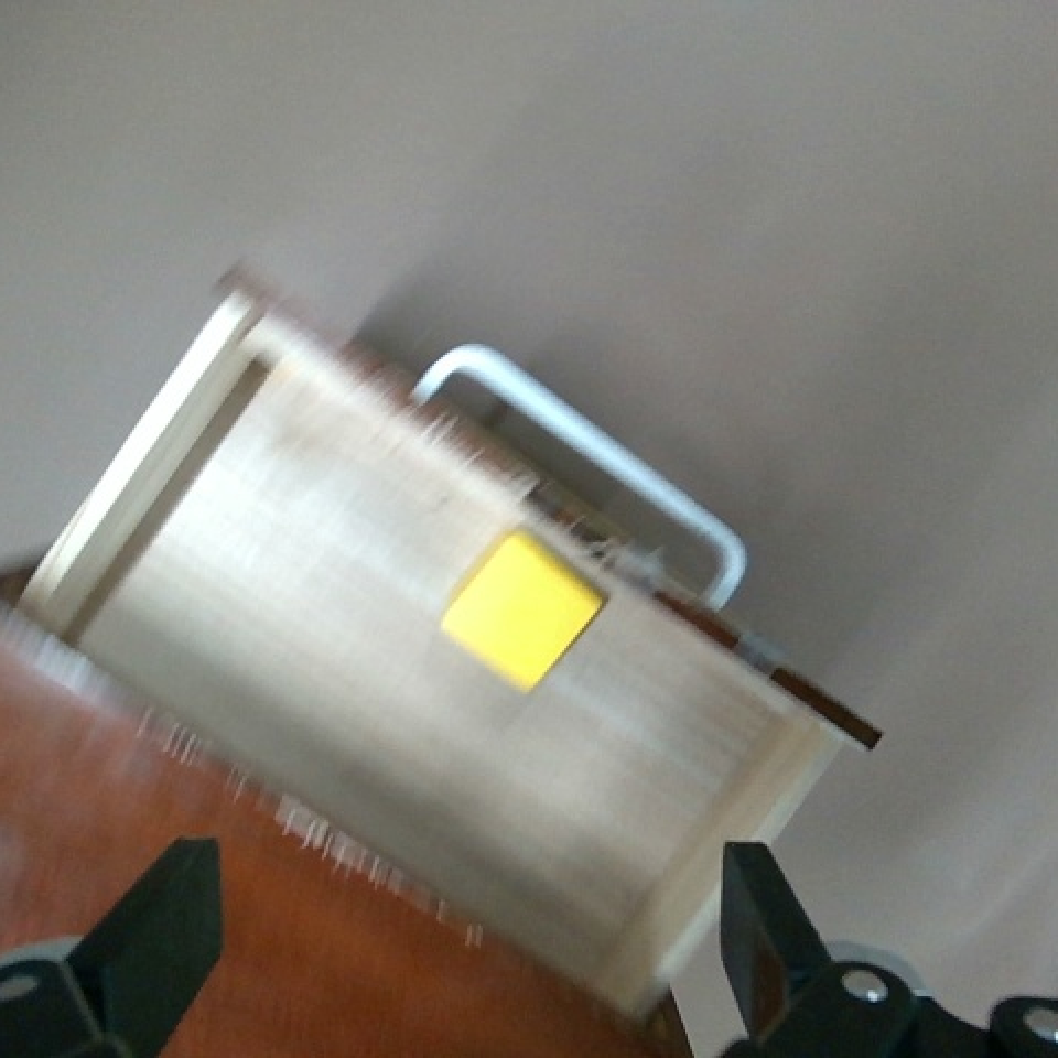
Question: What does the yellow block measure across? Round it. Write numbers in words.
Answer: Five centimetres

